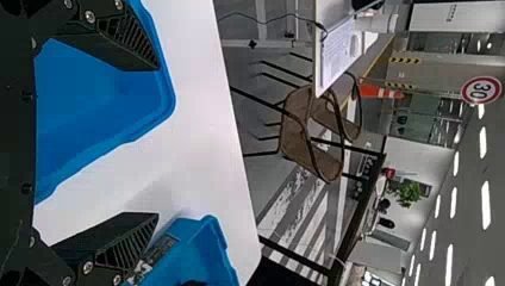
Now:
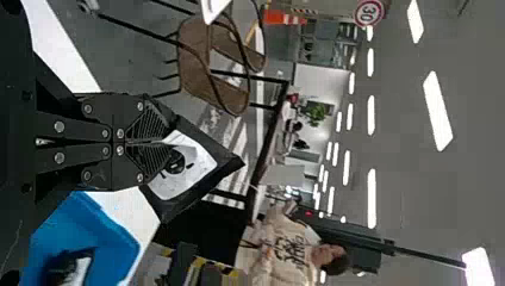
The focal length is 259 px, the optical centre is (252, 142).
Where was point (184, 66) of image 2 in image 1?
[285, 130]
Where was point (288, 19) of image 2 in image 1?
[383, 93]
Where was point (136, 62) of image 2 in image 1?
[242, 123]
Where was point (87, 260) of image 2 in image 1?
out of view
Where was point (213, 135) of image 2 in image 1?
[294, 198]
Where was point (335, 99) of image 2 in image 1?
[433, 179]
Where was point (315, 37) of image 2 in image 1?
[410, 111]
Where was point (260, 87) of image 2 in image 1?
[347, 156]
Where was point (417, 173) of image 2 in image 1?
out of view
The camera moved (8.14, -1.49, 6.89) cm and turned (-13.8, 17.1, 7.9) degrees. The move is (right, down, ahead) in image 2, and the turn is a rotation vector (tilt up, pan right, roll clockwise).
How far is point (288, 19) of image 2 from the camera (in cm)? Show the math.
Match in image 1: (383, 93)
Lens distortion: small
With the camera's turn undone = (383, 93) rotated by (13.8, -17.1, -7.9) degrees = (291, 19)
Shift in x = 291 - 288 = 3 px, too small to triangulate
Depth by eye ≈ 439.6 cm
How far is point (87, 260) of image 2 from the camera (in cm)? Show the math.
Match in image 1: out of view, so can't triangulate
Depth by eye ≈ 51.5 cm
